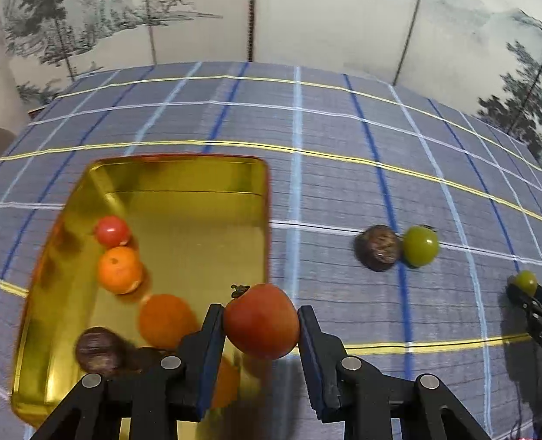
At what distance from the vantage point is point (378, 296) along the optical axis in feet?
0.67

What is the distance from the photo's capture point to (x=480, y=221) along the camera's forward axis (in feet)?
0.91

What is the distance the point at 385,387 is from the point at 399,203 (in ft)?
0.82

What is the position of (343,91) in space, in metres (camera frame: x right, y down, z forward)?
(0.135, -0.238, 0.439)

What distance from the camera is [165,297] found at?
0.526 feet

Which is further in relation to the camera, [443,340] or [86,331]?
[443,340]

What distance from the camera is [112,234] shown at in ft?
0.64

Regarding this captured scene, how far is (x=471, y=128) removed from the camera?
45.8 centimetres

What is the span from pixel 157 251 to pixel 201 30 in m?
0.90

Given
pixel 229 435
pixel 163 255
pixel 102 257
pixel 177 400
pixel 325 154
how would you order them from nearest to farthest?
1. pixel 177 400
2. pixel 229 435
3. pixel 102 257
4. pixel 163 255
5. pixel 325 154

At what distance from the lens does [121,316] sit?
17.6cm

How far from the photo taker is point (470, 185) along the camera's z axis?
12.55 inches

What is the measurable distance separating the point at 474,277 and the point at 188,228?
302 mm

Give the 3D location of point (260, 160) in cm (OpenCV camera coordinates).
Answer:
(-0.9, -5.0, 21.9)

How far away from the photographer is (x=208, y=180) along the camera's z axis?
245mm

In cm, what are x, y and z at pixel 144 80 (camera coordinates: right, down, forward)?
(-24.7, -28.8, 43.9)

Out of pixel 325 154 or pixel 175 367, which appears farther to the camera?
pixel 325 154

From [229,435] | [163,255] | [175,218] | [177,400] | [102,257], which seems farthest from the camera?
[175,218]

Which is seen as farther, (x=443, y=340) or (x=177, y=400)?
(x=443, y=340)

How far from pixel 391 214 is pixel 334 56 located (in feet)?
2.35

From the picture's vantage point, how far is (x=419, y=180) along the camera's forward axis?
0.30 m

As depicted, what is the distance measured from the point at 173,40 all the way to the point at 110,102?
0.67 metres

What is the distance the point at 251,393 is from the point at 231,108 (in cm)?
35.4
